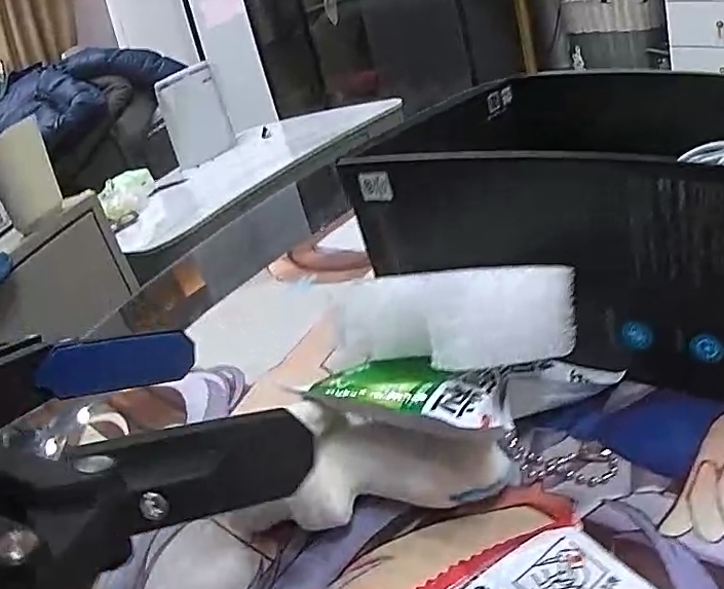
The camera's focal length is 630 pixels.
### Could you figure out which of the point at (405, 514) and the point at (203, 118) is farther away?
The point at (203, 118)

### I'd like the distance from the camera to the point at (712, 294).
146 mm

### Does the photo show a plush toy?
Yes

